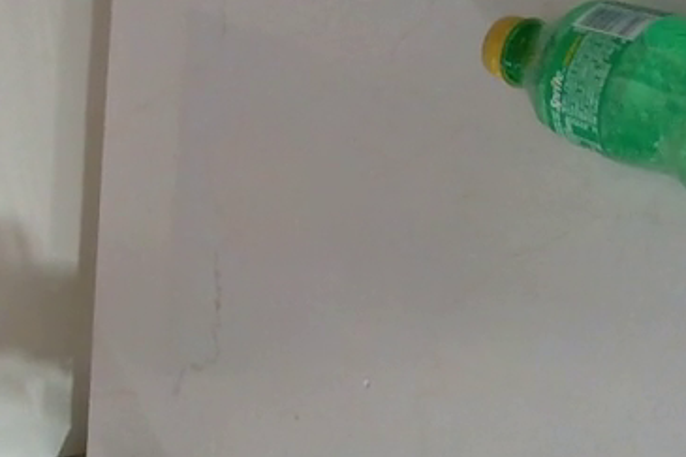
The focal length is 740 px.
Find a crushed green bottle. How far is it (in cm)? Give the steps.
Location: (653, 89)
Edge pixels: (647, 166), (677, 18)
Size in the image = sqrt((677 - 647)**2 + (166 - 18)**2) = 151 px
Real size ~ 5.6 cm
Depth = focal length * real size / size in the image = 740 * 5.6 / 151 = 27.4 cm
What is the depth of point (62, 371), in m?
0.755
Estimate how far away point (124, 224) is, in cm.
66.3
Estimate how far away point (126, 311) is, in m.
0.661
